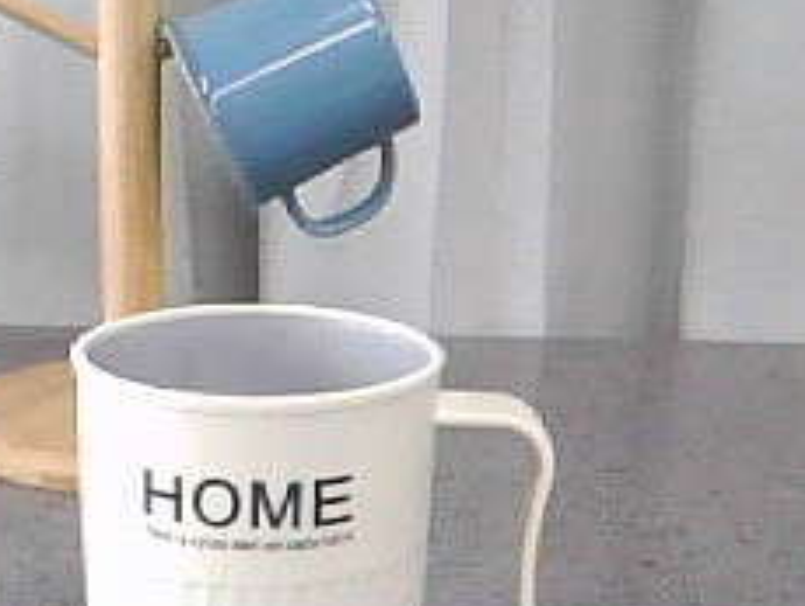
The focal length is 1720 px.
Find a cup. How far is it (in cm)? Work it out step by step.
Pixel: (295, 78)
Opposite edges: (220, 143), (402, 63)
Size in pixels = √((402 − 220)² + (143 − 63)²) = 199 px
Real size ≈ 6.7 cm
Distance = focal length × real size / size in pixels = 1720 × 6.7 / 199 = 57.9 cm
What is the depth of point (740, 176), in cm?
72.7
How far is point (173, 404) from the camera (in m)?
0.35
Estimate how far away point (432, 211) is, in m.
0.74
